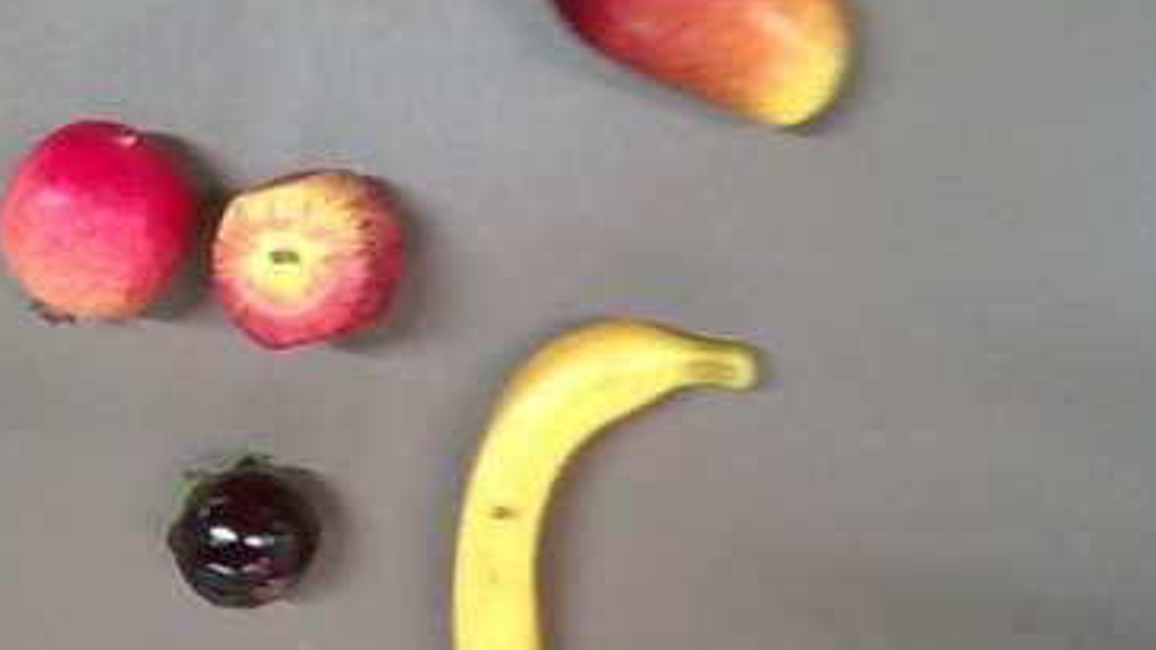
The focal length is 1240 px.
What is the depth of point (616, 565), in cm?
51.7
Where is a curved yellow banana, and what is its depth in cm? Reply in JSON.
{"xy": [587, 380], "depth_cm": 47.2}
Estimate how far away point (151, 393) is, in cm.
55.6
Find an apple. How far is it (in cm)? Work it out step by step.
Position in the image: (310, 246)
Opposite edges: (215, 275), (403, 238)
Size in the image = sqrt((403 - 215)^2 + (275 - 238)^2) = 192 px
Actual size ≈ 7.3 cm
Distance from the camera = focal length * actual size / size in the image = 1240 * 7.3 / 192 = 47.1 cm
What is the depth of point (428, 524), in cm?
53.5
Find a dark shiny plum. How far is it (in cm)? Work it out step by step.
Position in the image: (246, 533)
Opposite edges: (176, 558), (312, 512)
Size in the image = sqrt((312 - 176)^2 + (558 - 512)^2) = 144 px
Actual size ≈ 5.9 cm
Distance from the camera = focal length * actual size / size in the image = 1240 * 5.9 / 144 = 50.8 cm
